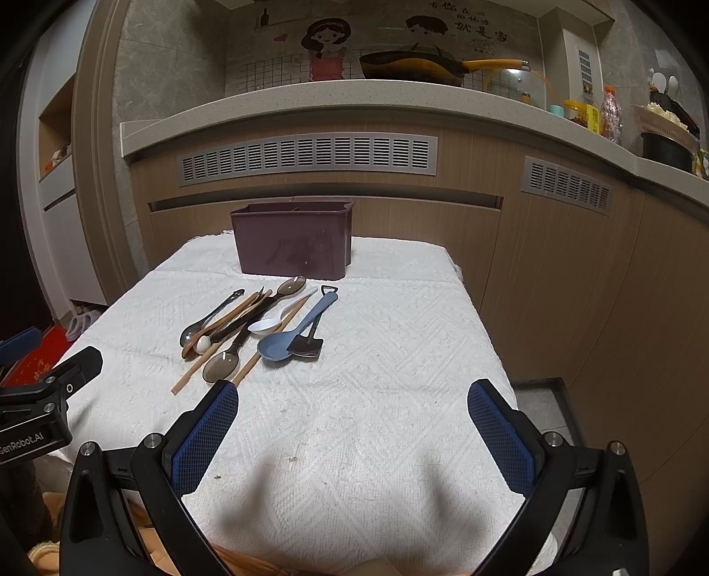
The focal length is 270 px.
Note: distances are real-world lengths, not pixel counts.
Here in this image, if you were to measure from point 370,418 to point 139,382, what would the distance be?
247mm

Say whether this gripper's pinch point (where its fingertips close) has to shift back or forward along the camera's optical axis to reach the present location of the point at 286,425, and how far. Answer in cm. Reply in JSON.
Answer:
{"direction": "forward", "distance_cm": 7.1}

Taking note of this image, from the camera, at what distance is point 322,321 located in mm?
324

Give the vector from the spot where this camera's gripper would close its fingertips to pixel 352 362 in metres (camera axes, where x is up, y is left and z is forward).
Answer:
(-0.025, 0.001, 0.136)

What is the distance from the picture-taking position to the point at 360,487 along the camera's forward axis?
15.6 cm

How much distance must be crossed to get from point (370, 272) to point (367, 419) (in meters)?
0.27

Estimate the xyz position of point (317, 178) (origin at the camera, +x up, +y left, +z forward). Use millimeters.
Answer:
(247, 73, 509)

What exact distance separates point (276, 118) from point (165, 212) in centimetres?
38.9

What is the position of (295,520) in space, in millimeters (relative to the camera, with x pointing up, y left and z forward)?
(-144, 37, 132)

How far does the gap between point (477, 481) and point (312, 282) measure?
33.3 centimetres

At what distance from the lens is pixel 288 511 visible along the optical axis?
0.451 feet

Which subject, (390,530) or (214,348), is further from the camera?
(214,348)

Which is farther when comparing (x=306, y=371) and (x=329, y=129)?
(x=329, y=129)

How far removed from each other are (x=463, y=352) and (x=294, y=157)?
469 mm

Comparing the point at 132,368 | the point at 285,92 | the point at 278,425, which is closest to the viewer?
the point at 278,425

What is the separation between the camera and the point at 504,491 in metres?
0.14

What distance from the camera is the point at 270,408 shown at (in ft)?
0.70

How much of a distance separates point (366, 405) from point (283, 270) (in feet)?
0.86

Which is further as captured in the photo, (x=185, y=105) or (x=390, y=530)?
(x=185, y=105)

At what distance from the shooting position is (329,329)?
0.31m

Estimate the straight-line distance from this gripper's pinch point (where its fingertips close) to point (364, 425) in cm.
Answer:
9.8

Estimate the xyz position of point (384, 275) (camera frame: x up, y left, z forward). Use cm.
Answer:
(3.9, -4.9, 42.0)

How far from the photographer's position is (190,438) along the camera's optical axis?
68mm

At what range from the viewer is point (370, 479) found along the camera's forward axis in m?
0.16

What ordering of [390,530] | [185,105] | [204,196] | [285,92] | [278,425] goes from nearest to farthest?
1. [390,530]
2. [278,425]
3. [285,92]
4. [204,196]
5. [185,105]

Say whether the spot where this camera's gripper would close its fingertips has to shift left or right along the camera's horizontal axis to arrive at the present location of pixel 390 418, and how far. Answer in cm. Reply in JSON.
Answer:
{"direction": "right", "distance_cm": 2.9}

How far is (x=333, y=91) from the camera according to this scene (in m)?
0.39
